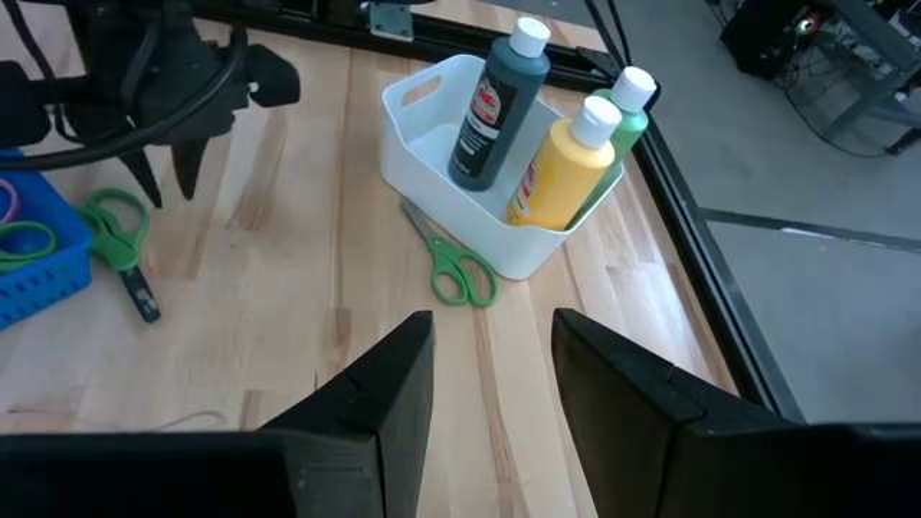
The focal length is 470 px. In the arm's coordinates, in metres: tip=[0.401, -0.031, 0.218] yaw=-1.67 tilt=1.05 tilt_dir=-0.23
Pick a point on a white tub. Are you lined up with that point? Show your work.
White tub: at (430, 144)
Going straight down, the gripper lands: below the image
Gap right in the image ≈ 0.009 m
Gap up in the image ≈ 0.338 m
Image right, in the arm's axes = (cos(yaw), sin(yaw)) = (cos(-1.67), sin(-1.67)) = (-0.099, -0.995)
Image up, in the arm's axes = (-sin(yaw), cos(yaw)) = (0.995, -0.099)
Move = gap right × image right + gap up × image up = 0.009 × (-0.099, -0.995) + 0.338 × (0.995, -0.099) = (0.335, -0.042) m
Target = tip + move = (0.401, -0.031) + (0.335, -0.042) = (0.736, -0.073) m
Length of the move = √(0.335² + (-0.042)²) = 0.338 m
Lined up (within 0.02 m)? 0.338 ≥ 0.02, so no
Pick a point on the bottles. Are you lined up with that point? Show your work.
Bottles: at (560, 163)
Going straight down, the gripper lands: below the image
Gap right in the image ≈ 0.080 m
Gap up in the image ≈ 0.192 m
Image right, in the arm's axes = (cos(yaw), sin(yaw)) = (cos(-1.67), sin(-1.67)) = (-0.099, -0.995)
Image up, in the arm's axes = (-sin(yaw), cos(yaw)) = (0.995, -0.099)
Move = gap right × image right + gap up × image up = 0.080 × (-0.099, -0.995) + 0.192 × (0.995, -0.099) = (0.183, -0.099) m
Target = tip + move = (0.401, -0.031) + (0.183, -0.099) = (0.584, -0.130) m
Length of the move = √(0.183² + (-0.099)²) = 0.208 m
Lined up (within 0.02 m)? 0.208 ≥ 0.02, so no
